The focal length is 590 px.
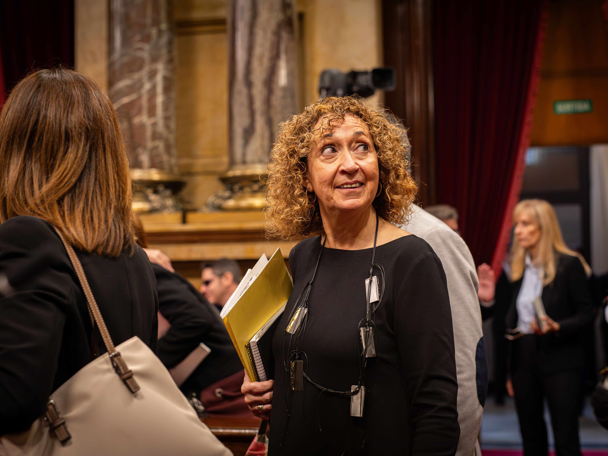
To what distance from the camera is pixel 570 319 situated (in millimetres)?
3432

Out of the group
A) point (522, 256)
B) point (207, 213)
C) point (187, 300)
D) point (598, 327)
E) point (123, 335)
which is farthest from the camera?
point (598, 327)

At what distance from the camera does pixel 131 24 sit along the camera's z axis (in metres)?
5.00

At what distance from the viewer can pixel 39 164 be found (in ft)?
3.82

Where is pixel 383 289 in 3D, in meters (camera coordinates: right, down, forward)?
(0.19, 0.14, 1.37)

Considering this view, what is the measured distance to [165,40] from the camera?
510 centimetres

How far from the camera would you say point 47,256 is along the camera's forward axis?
105cm

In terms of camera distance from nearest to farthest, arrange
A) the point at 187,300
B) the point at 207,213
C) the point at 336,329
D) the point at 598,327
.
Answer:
the point at 336,329 < the point at 187,300 < the point at 207,213 < the point at 598,327

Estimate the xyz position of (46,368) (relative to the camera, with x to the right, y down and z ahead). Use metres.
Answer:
(-0.44, 0.24, 1.01)

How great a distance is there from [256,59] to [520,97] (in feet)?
7.59

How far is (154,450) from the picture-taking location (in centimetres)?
107

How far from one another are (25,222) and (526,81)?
4880 millimetres

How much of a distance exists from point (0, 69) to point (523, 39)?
4.87 meters

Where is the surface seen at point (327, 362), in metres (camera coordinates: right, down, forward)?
(0.06, 0.32, 1.38)

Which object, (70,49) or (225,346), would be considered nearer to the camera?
(225,346)

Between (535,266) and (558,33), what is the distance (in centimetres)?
286

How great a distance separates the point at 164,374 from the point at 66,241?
31 centimetres

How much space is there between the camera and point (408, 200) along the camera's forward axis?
163 centimetres

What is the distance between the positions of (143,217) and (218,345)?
237 centimetres

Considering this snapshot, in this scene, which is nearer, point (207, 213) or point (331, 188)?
point (331, 188)

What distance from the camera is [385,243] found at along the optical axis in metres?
1.47

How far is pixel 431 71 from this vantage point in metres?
5.24
